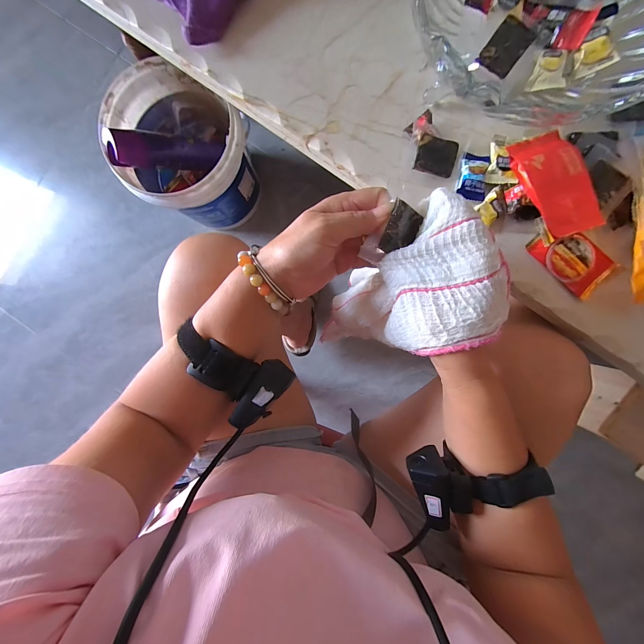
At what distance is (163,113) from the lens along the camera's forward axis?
61.3 centimetres

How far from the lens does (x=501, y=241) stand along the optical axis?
0.979 feet

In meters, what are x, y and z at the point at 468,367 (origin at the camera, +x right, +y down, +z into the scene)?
(0.113, 0.035, 0.216)

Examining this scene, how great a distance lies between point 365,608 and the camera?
0.491 feet

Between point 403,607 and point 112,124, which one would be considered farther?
point 112,124

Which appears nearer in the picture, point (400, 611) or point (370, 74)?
point (400, 611)

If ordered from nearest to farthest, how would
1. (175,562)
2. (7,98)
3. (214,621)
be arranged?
(214,621), (175,562), (7,98)

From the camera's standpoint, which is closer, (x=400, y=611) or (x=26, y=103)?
(x=400, y=611)

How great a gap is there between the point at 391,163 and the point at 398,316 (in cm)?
17.8

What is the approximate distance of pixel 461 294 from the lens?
20.5cm

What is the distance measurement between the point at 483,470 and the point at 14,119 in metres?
1.253

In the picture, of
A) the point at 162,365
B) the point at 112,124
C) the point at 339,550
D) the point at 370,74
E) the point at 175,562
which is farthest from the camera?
the point at 112,124

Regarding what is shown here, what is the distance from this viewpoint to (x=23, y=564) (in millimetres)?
118

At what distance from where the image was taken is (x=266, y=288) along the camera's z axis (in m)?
0.234

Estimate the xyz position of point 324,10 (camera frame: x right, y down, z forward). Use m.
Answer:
(0.003, -0.321, 0.289)

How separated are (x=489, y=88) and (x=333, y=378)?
0.639 m

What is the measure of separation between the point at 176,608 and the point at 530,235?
15.29 inches

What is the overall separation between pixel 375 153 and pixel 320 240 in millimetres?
160

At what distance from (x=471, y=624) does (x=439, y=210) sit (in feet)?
0.851

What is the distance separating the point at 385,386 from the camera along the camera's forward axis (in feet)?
2.550

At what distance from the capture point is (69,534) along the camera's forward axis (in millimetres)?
135

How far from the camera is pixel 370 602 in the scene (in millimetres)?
152

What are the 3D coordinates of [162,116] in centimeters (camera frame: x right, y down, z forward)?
(-34.9, -44.9, 61.5)
